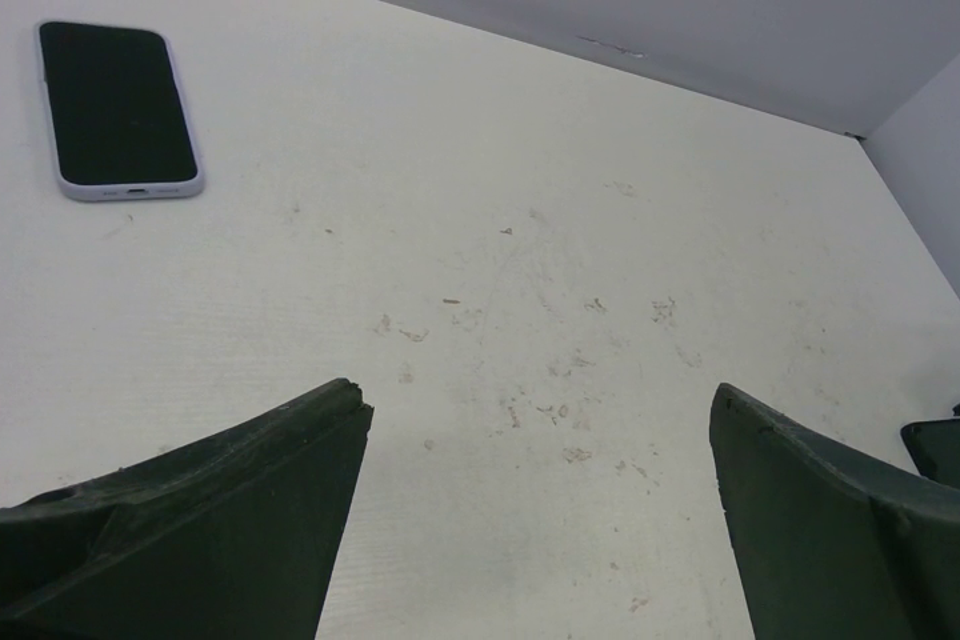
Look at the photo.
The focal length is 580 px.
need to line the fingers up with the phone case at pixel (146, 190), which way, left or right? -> Left
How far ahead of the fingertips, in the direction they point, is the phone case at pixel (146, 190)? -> 20.5 centimetres
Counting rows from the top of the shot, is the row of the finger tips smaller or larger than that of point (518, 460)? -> Smaller
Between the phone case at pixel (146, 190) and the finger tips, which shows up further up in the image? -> The phone case at pixel (146, 190)
